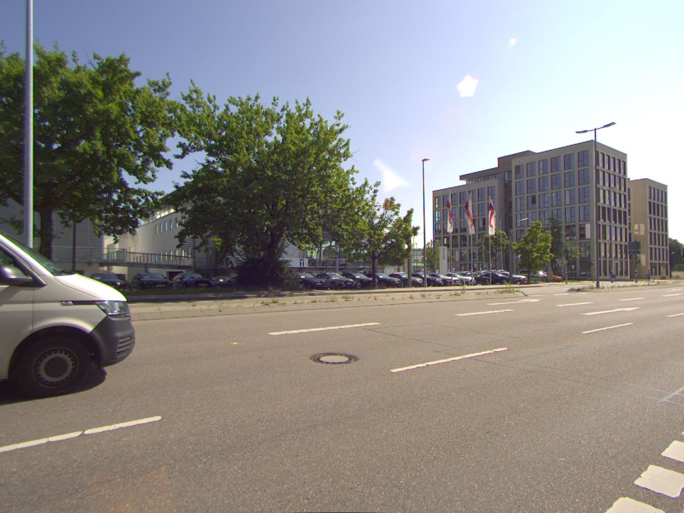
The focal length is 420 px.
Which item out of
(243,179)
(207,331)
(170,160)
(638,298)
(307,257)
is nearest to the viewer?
(207,331)

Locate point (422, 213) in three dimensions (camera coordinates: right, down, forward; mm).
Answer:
(6593, -3400, 34813)

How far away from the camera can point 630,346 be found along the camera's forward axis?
7610 millimetres

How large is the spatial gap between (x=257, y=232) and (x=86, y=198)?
8639 millimetres

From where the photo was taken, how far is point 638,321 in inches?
429

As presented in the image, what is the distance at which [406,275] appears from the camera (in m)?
37.5

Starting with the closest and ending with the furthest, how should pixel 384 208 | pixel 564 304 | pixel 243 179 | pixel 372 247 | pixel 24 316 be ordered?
1. pixel 24 316
2. pixel 564 304
3. pixel 243 179
4. pixel 372 247
5. pixel 384 208

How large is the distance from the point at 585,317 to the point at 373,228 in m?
23.1

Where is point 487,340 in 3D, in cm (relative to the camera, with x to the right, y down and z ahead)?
(271, 151, 784)

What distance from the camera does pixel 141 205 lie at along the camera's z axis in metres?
22.9

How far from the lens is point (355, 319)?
1035 cm

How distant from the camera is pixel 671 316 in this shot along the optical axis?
38.6 ft

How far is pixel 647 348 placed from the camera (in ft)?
24.4

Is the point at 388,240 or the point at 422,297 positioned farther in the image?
the point at 388,240

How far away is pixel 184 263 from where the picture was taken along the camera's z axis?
45718 millimetres

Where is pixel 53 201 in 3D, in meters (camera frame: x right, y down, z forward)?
(-13.77, -2.51, 19.98)

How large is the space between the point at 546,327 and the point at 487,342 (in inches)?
106

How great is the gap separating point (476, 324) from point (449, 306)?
3.66 metres

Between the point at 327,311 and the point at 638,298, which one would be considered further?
the point at 638,298

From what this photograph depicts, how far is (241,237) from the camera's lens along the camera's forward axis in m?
29.1

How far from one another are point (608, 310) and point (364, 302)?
7.65 meters

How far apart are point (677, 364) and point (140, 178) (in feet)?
69.4

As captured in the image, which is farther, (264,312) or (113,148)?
(113,148)
